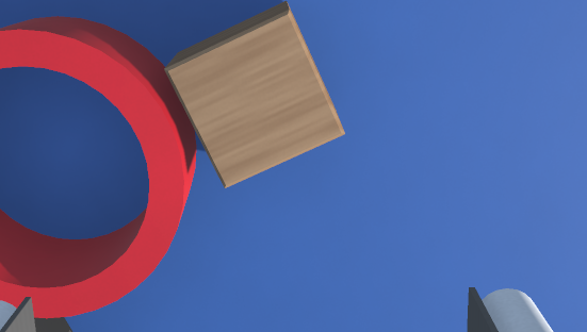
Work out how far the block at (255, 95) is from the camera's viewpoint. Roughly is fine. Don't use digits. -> Twenty-seven centimetres
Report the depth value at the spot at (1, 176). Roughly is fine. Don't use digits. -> Thirty-two centimetres
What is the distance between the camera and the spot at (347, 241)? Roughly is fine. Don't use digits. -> Thirty-three centimetres
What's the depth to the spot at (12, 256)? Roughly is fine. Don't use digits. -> Twenty-nine centimetres
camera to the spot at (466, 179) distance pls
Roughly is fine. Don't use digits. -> Thirty-two centimetres
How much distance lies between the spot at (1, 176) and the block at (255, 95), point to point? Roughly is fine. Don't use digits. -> Twelve centimetres
